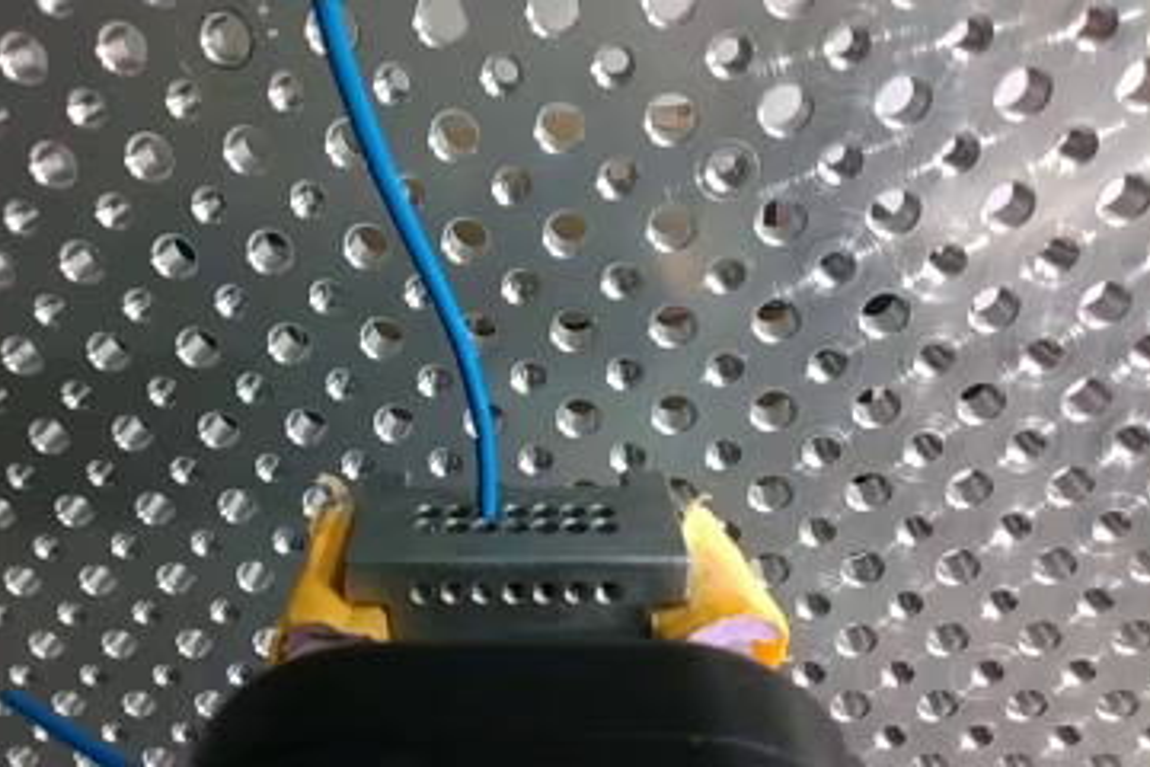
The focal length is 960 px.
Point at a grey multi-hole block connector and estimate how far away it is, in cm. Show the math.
Location: (563, 567)
Opposite edges: (346, 559), (684, 555)
Span in the image = √((684 - 346)² + (559 - 555)²) = 338 px
True span ≈ 4.0 cm
Distance from the camera = focal length · true span / span in the image = 960 · 4.0 / 338 = 11.4 cm
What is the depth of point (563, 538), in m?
0.115
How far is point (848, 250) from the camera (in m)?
0.184
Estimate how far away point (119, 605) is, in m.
0.241
